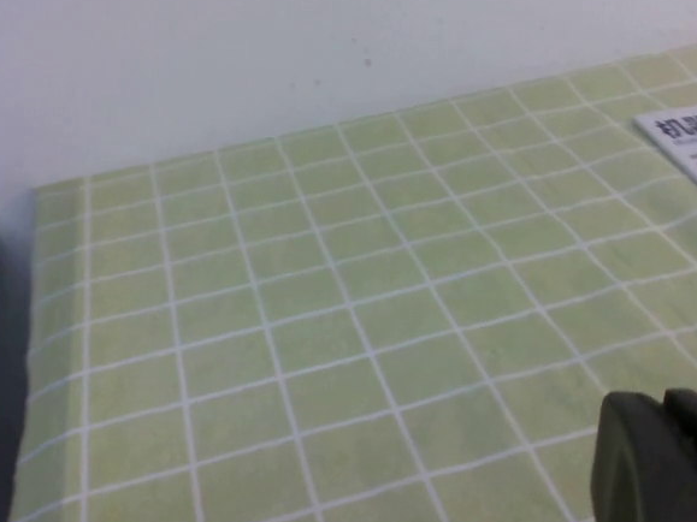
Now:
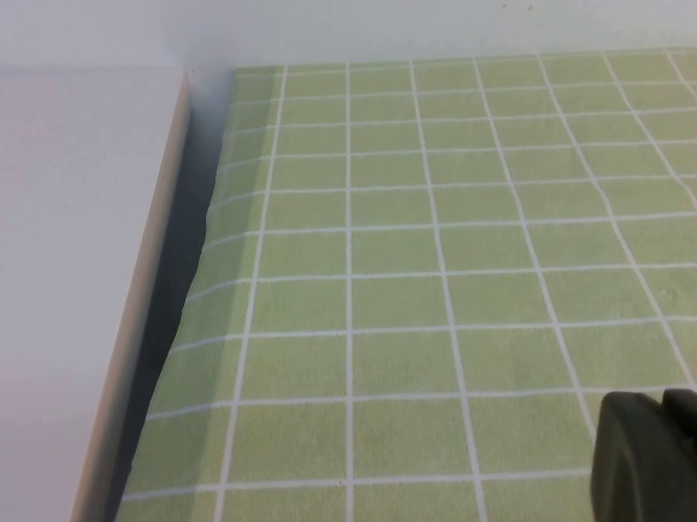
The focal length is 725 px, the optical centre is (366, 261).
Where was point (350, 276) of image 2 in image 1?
[187, 403]
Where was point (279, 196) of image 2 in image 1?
[101, 326]
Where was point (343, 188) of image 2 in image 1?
[167, 303]
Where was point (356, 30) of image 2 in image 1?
[153, 129]
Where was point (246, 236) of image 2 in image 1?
[68, 382]
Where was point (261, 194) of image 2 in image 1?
[81, 327]
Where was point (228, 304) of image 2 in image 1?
[59, 468]
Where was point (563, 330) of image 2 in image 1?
[403, 413]
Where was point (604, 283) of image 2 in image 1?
[433, 353]
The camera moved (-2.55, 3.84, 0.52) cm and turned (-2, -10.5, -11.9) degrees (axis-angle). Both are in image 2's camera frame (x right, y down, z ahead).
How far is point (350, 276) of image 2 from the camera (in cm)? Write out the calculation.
Same point in image 1: (187, 403)
Lens distortion: small
Corrected for the turn = (187, 403) rotated by (2, 10.5, 11.9) degrees = (301, 348)
Parallax in y = 348 - 276 = 72 px
Pixels from centre = 348 - 261 = 87 px
Depth = (focal length * move down - pixels from centre * move ahead) / parallax = (725 * 3.84 - 87 * 0.52) / 72 = (2784 - 45.24) / 72 = 2738.76 / 72 = 38.0 cm
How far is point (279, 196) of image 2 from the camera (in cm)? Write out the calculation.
Same point in image 1: (101, 326)
Lens distortion: small
Corrected for the turn = (101, 326) rotated by (2, 10.5, 11.9) degrees = (238, 258)
Parallax in y = 258 - 196 = 62 px
Pixels from centre = 258 - 261 = -3 px
Depth = (focal length * move down - pixels from centre * move ahead) / parallax = (725 * 3.84 - (-3) * 0.52) / 62 = (2784 - (-1.56)) / 62 = 2785.56 / 62 = 44.9 cm
